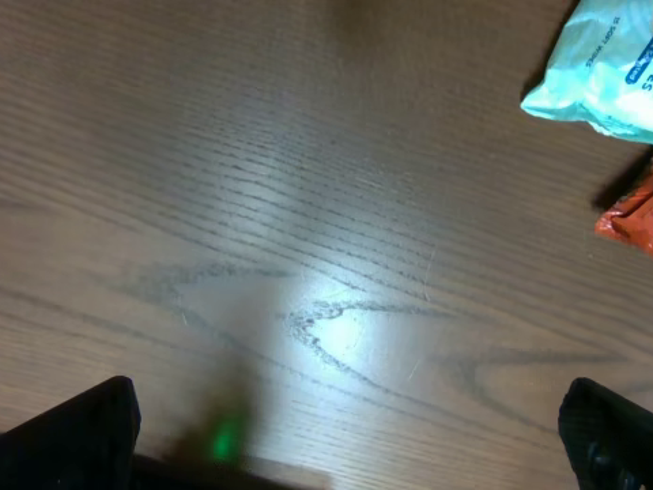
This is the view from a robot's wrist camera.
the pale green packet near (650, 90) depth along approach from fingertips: 123 mm
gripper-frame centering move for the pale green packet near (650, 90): 128 mm to the right, then 50 mm up
